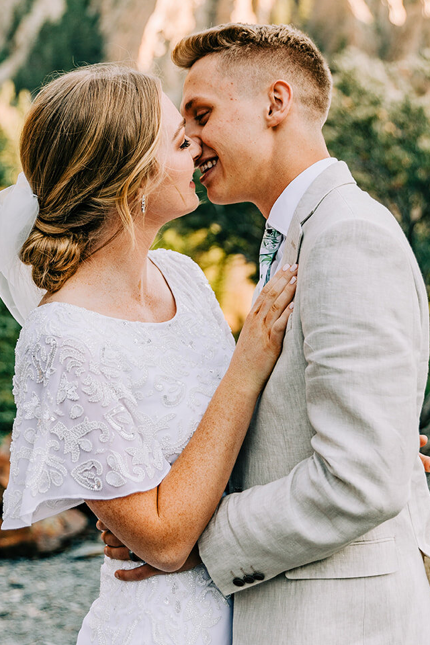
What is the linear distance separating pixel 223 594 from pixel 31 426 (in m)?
0.59

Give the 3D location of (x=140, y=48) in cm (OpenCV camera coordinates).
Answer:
(-521, -1920, 5546)

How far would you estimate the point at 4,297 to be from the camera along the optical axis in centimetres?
259

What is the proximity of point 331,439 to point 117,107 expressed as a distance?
3.16ft

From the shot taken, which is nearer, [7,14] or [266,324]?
[266,324]

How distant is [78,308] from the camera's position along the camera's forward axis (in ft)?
6.34

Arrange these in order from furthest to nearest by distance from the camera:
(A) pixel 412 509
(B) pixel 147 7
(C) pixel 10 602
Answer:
1. (B) pixel 147 7
2. (C) pixel 10 602
3. (A) pixel 412 509

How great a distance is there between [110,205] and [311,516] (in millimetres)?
890

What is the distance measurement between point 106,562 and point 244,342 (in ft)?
2.56

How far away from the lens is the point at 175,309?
2.37 metres

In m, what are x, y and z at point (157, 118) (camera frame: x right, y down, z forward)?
(-0.14, -0.51, 2.00)

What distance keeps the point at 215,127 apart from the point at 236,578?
1.18 m

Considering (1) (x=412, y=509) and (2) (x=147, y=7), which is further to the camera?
(2) (x=147, y=7)

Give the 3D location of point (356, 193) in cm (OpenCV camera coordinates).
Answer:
(32, -30, 184)

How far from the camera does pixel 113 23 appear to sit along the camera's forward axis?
61767 mm

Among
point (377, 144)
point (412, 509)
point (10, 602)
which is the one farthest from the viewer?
point (377, 144)

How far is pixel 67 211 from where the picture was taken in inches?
78.9

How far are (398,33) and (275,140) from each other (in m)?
58.2

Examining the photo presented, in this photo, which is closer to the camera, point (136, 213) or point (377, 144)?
point (136, 213)

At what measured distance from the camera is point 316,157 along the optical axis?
2187mm

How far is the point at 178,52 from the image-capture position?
2.39 m

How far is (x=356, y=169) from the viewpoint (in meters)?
13.2

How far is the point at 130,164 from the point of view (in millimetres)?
1974
